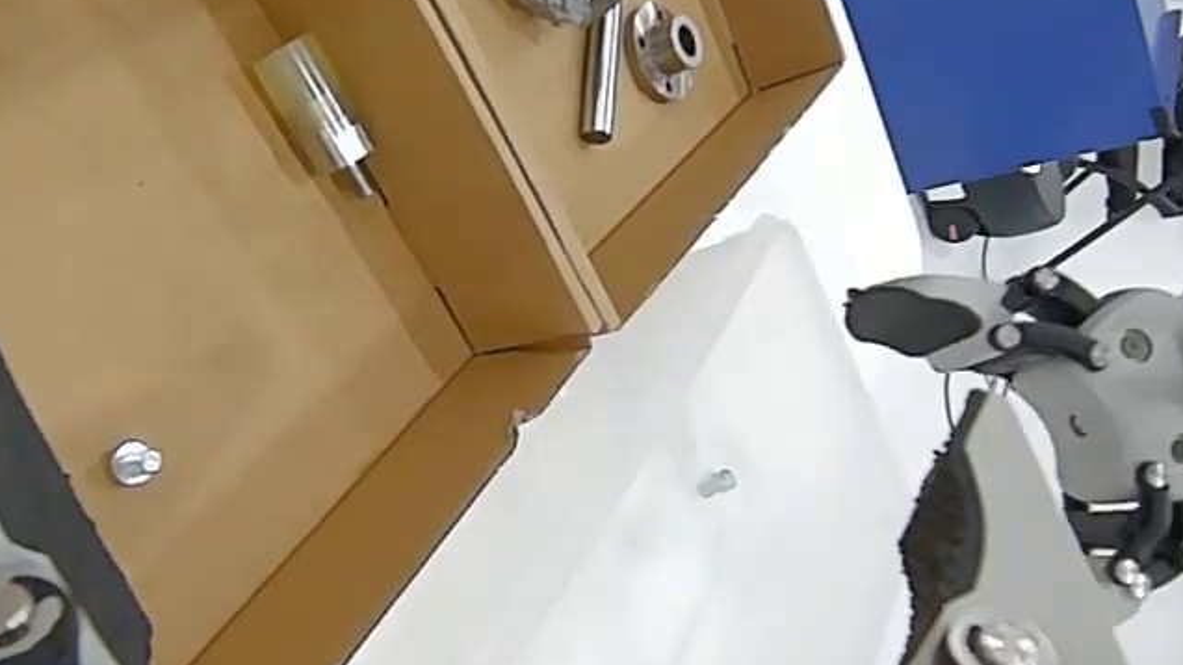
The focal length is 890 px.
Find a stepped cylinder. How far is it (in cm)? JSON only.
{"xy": [316, 112], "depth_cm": 31.0}
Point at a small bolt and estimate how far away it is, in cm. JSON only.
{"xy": [130, 467], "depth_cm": 26.0}
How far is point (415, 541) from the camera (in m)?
0.281
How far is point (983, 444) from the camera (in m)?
0.111
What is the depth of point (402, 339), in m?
0.352
